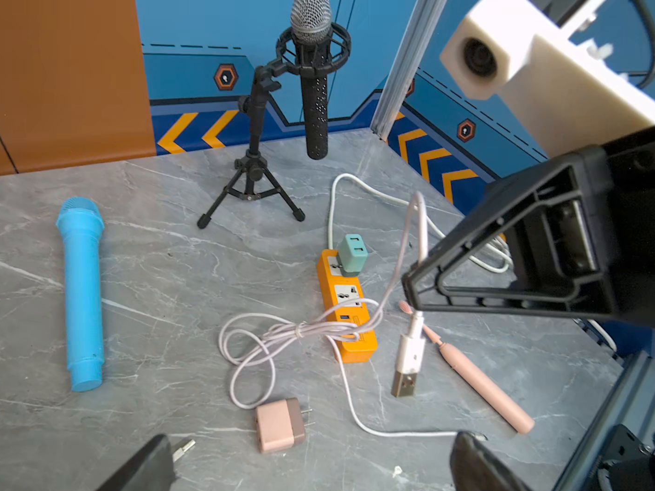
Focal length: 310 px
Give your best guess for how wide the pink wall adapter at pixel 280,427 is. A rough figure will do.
That'd be about 5 centimetres.
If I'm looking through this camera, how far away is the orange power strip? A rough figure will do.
Estimated at 42 centimetres.
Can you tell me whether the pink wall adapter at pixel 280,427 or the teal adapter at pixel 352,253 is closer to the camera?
The pink wall adapter sits closer.
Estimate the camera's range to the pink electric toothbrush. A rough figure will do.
I'd estimate 42 centimetres.
